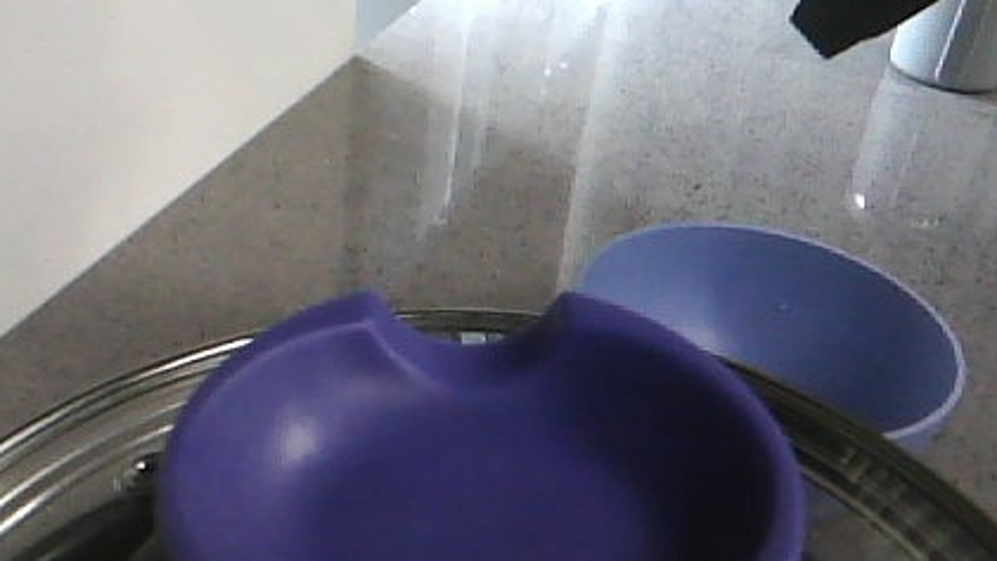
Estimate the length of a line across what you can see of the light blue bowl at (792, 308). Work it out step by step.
True size ≈ 14.9 cm
Edge pixels: (630, 234), (963, 389)
Size in pixels = √((963 − 630)² + (389 − 234)²) = 367 px
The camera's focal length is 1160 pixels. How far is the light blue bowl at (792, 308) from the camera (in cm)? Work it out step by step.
Depth = focal length × true size ÷ size in pixels = 1160 × 14.9 ÷ 367 = 47.1 cm
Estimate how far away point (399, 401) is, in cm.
11.2
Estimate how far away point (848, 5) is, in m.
0.416
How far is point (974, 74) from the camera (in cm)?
87.1
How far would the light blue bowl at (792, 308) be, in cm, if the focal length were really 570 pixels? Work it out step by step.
Depth = focal length × true size ÷ size in pixels = 570 × 14.9 ÷ 367 = 23.1 cm
